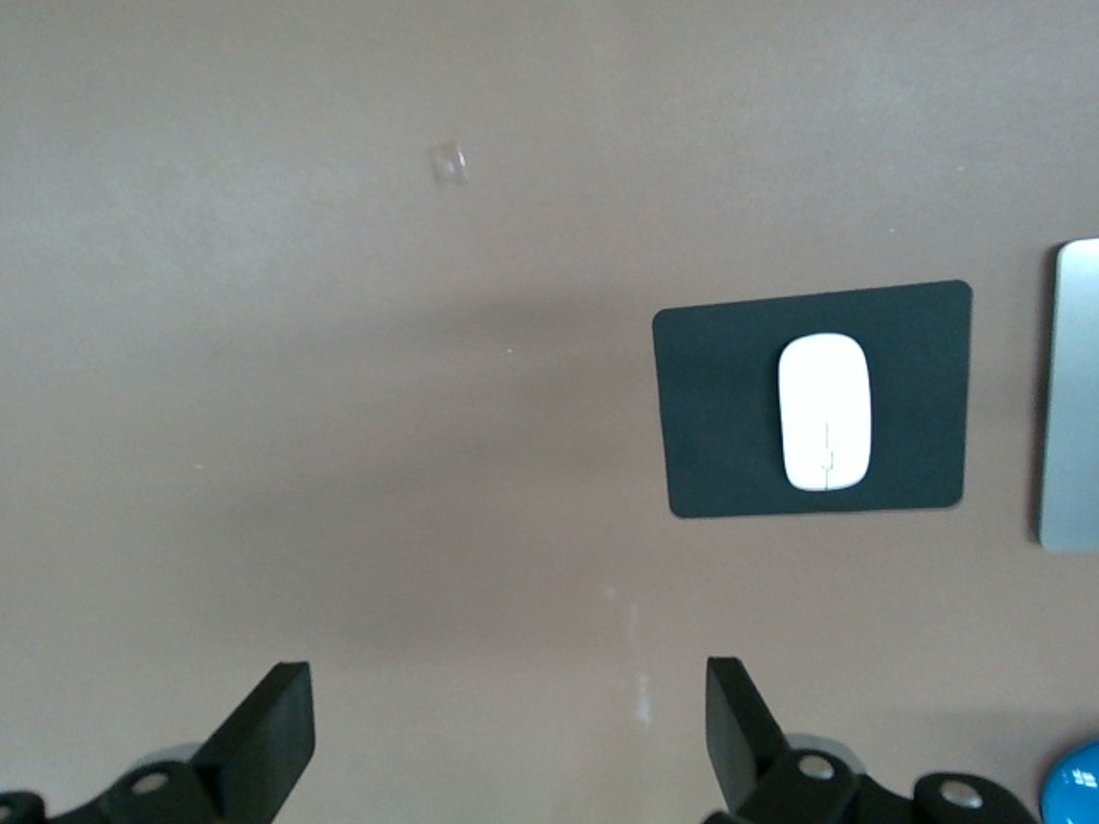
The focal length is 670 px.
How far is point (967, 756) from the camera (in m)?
0.54
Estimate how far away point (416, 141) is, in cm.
45.8
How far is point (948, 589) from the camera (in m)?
0.50
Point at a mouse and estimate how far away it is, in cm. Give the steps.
Position in the image: (821, 368)
Edges: (820, 333), (830, 489)
Span in the image = sqrt((830 - 820)^2 + (489 - 333)^2) = 156 px
True span: about 11.4 cm
Distance = focal length * true span / span in the image = 670 * 11.4 / 156 = 49.0 cm
